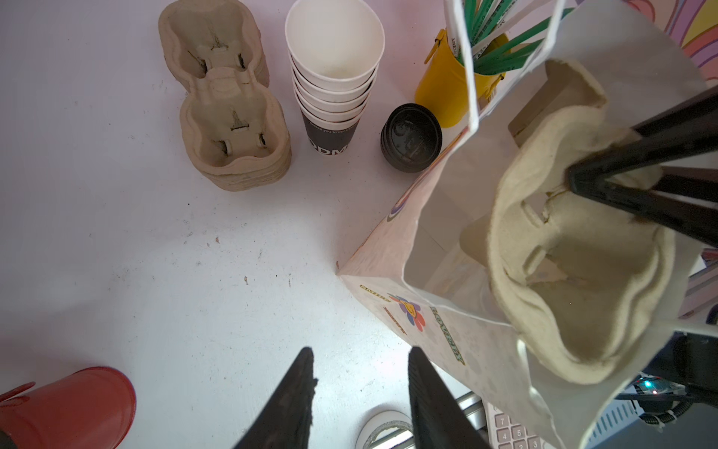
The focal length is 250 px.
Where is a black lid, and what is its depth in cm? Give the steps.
Pixel: (410, 139)
Edge pixels: (395, 167), (428, 110)
Span in the image = √((428 - 395)² + (167 - 110)²) = 66 px
True span ≈ 9.6 cm
Depth = focal length · true span / span in the image = 250 · 9.6 / 66 = 36.4 cm
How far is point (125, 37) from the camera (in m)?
0.37
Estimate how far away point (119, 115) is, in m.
0.35
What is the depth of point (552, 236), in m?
0.16
